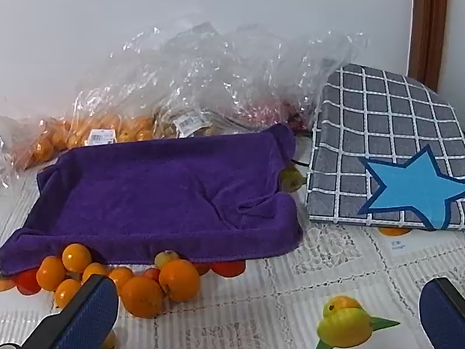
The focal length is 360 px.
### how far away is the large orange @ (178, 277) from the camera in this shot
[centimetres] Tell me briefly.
The large orange @ (178, 277) has a depth from the camera of 32.5 cm.

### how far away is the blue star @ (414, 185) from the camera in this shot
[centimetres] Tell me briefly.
The blue star @ (414, 185) has a depth from the camera of 43.8 cm.

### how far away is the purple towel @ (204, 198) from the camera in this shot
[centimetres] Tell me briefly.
The purple towel @ (204, 198) has a depth from the camera of 45.4 cm.

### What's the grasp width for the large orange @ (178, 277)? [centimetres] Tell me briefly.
A grasp on the large orange @ (178, 277) requires a jaw opening of about 4.3 cm.

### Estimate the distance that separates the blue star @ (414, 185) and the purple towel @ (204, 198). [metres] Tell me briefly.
The 3D distance between the blue star @ (414, 185) and the purple towel @ (204, 198) comes to 0.272 m.

